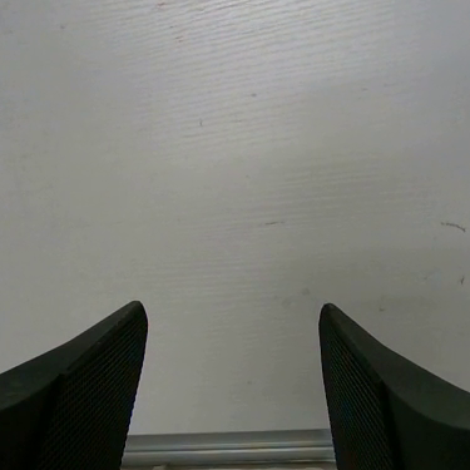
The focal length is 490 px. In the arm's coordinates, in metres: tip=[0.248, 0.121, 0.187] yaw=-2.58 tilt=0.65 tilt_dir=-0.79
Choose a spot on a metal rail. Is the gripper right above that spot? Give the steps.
Metal rail: at (227, 450)
Going straight down, the gripper lands at: (285, 215)
Error right in the picture: about -0.040 m
Error up in the picture: about -0.184 m
Picture right, in the arm's axes = (cos(yaw), sin(yaw)) = (cos(-2.58), sin(-2.58)) = (-0.846, -0.533)
Picture up, in the arm's axes = (-sin(yaw), cos(yaw)) = (0.533, -0.846)
Move = error right * picture right + error up * picture up = -0.040 * (-0.846, -0.533) + (-0.184) * (0.533, -0.846) = (-0.064, 0.177) m
New position = tip + move = (0.248, 0.121) + (-0.064, 0.177) = (0.184, 0.298) m
Length of the move = sqrt((-0.064)^2 + 0.177^2) = 0.188 m
Lined up (within 0.02 m)? 0.188 >= 0.02, so no
